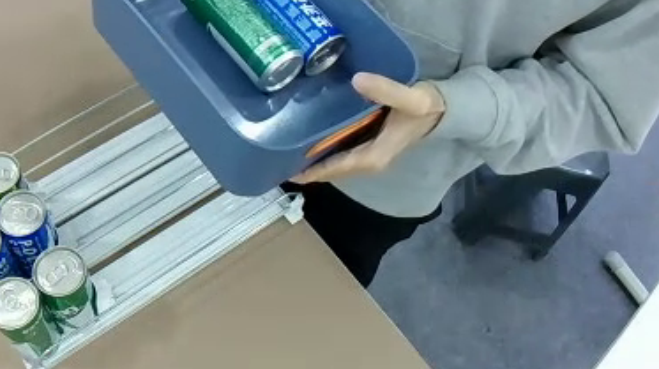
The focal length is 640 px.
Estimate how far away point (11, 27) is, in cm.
88.3
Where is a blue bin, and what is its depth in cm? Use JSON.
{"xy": [196, 99], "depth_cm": 49.3}
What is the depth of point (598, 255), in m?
1.868
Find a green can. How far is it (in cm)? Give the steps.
Position in the image: (271, 60)
Edges: (220, 45), (259, 9)
Size in pixels = sqrt((259 - 220)^2 + (45 - 9)^2) = 53 px
Actual size: about 4.9 cm
Distance from the camera = focal length * actual size / size in pixels = 640 * 4.9 / 53 = 59.2 cm
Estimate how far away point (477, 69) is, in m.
0.542
